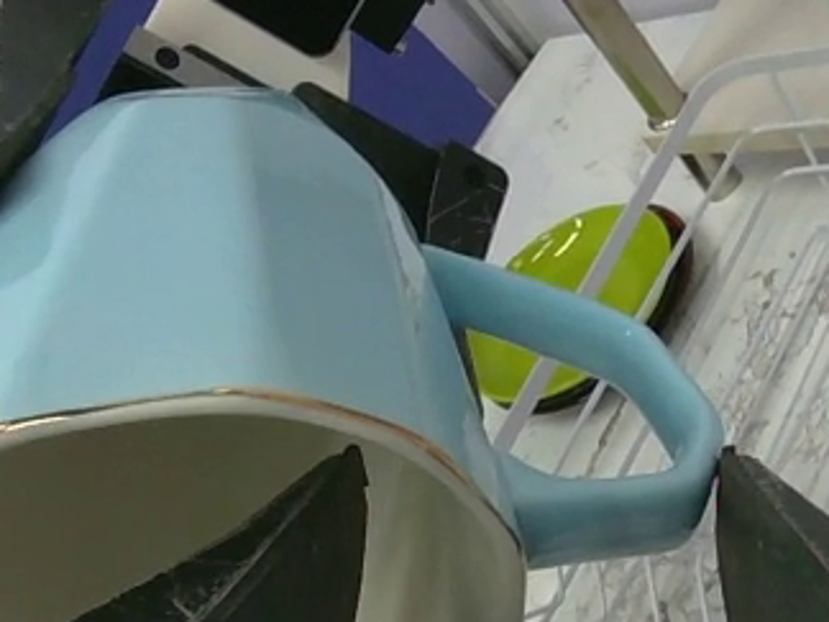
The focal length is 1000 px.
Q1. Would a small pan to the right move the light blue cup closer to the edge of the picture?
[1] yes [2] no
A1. 1

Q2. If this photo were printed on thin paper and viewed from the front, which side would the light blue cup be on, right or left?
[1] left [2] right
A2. 1

